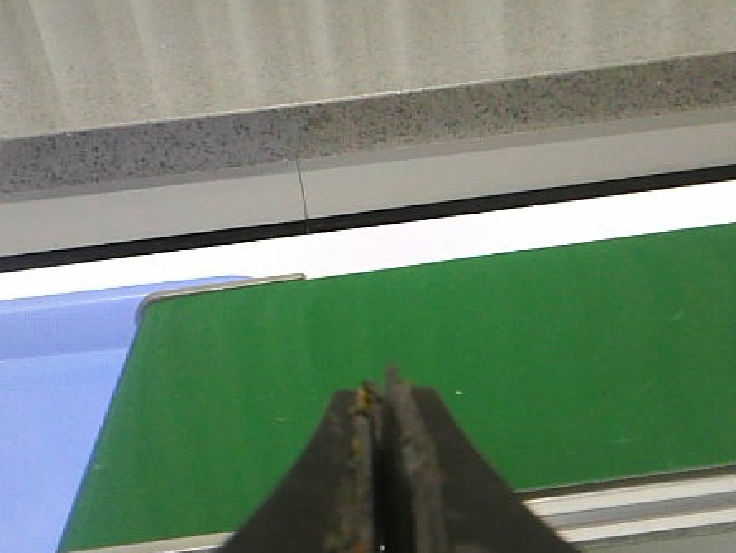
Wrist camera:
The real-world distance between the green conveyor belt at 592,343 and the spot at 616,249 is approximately 7 cm.
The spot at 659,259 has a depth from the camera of 36 cm.
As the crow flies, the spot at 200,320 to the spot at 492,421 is 14 cm.
